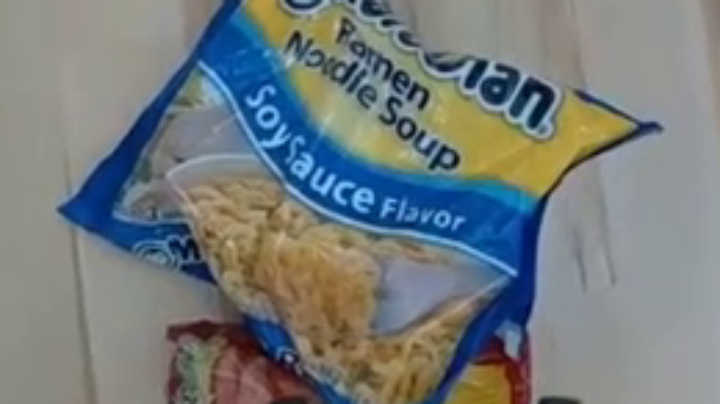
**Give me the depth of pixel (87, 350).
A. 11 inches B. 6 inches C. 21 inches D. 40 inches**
A

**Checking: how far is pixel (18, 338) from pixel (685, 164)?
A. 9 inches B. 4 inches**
A

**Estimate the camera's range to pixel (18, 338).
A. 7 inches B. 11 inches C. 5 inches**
B

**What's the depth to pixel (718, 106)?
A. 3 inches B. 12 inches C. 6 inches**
B

